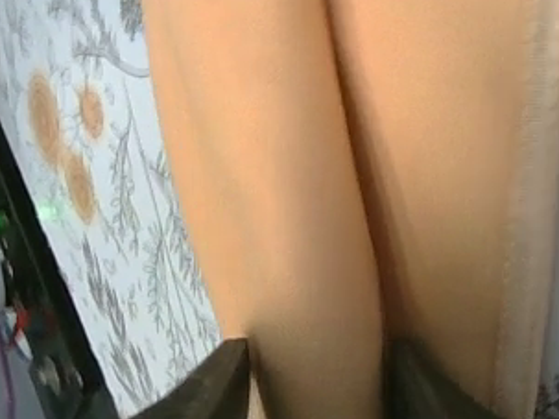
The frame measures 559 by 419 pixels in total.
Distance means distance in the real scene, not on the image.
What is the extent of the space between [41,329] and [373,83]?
0.936ft

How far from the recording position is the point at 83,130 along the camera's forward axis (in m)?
0.282

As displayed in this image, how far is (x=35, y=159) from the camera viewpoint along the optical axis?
0.341m

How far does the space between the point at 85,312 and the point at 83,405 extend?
0.057 metres

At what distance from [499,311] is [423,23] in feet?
0.171

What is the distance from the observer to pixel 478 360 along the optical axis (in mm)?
130

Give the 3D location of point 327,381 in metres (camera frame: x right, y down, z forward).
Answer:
(0.009, 0.032, 0.133)

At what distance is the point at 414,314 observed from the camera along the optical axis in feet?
0.457

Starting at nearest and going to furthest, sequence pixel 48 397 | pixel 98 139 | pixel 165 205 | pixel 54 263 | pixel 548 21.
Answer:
pixel 548 21
pixel 165 205
pixel 98 139
pixel 54 263
pixel 48 397

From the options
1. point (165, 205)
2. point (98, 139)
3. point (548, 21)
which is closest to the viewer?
point (548, 21)

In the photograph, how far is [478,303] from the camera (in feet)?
0.420

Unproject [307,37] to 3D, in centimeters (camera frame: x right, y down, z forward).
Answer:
(0.5, -3.2, 14.0)

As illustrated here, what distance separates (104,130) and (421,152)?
160 millimetres

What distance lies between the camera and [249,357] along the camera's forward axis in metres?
0.147

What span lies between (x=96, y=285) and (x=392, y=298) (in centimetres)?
19.1

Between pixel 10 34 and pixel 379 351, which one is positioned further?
pixel 10 34

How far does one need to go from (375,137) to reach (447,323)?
38mm

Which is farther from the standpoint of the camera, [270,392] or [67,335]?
[67,335]

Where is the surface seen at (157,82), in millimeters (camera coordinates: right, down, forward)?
(-31, -33, 192)

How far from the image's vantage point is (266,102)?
0.139 meters

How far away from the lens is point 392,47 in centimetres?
13.2

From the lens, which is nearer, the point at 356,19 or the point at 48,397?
the point at 356,19

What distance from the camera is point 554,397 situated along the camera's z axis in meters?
0.120
